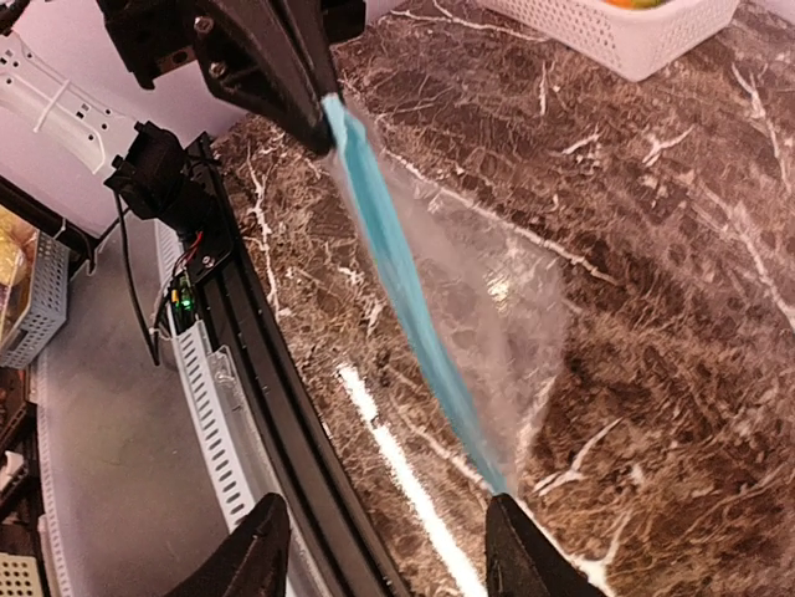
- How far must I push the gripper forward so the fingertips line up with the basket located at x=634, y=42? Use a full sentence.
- Projected onto the approach axis, the distance from the fingertips to the basket located at x=634, y=42 comes to 0.278 meters.
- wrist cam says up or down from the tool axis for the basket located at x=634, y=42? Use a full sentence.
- For pointing at the basket located at x=634, y=42, the required shift in the wrist image is up.
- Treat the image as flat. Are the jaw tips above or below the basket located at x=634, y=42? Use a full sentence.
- The jaw tips appear below the basket located at x=634, y=42 in the image.
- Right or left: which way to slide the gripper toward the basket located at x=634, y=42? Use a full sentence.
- To grasp the basket located at x=634, y=42, the jaws have to slide right.
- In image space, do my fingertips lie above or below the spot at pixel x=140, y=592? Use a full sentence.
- In the picture, the fingertips are above the spot at pixel x=140, y=592.
